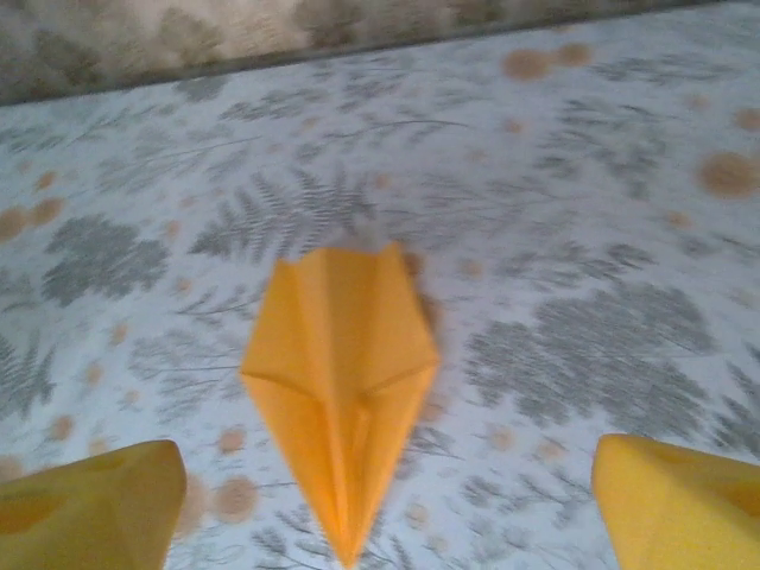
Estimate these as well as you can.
left/right distance from the fingertips to the paper plane at [342, 356]
Give it in mm. Roughly is fine. Return JSON. Use signs: + is right. -> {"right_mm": -26}
What's the distance to the paper plane at [342, 356] from the camera position? Give it in mm. Roughly is fine. Return JSON. -> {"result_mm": 293}
